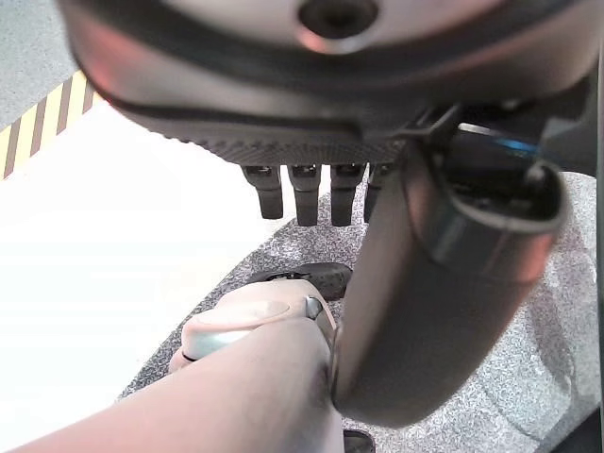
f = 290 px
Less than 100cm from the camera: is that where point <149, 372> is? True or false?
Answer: True
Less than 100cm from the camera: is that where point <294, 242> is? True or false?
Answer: True
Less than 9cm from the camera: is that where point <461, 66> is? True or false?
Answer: True
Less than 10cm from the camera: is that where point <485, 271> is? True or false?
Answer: True
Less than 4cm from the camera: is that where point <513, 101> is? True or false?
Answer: False
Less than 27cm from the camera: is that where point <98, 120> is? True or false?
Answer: False
